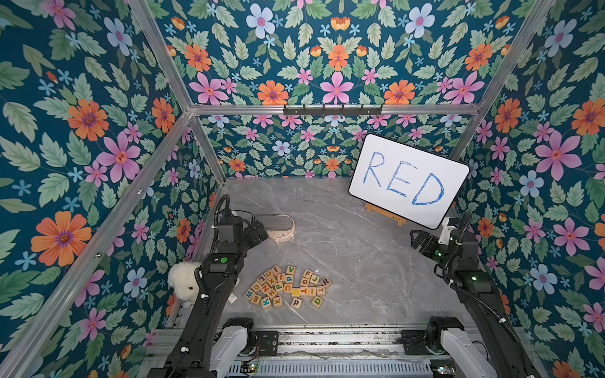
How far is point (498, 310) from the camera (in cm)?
48.5
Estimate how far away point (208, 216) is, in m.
1.14
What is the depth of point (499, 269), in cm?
89.5
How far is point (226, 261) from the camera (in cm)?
54.5
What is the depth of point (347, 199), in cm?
114.3
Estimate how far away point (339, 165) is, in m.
1.19
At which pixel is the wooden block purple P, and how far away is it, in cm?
(296, 303), 81.0 cm
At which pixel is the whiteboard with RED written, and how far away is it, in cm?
(419, 186), 94.7 cm
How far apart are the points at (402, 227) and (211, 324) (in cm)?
83.1
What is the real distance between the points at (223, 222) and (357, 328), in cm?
57.8
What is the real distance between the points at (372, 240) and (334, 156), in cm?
45.4
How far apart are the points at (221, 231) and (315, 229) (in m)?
0.51
